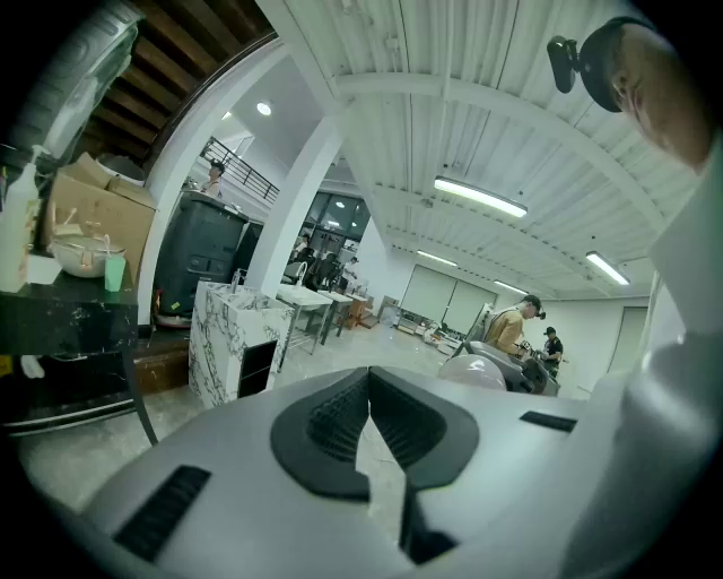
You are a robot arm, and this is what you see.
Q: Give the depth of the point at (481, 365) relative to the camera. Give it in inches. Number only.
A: 5.8
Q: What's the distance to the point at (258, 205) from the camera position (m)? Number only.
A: 5.130
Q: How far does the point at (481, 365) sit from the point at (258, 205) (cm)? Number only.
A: 696.6
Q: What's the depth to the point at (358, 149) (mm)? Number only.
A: 1922
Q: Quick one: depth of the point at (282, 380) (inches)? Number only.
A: 58.9
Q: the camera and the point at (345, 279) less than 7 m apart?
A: yes
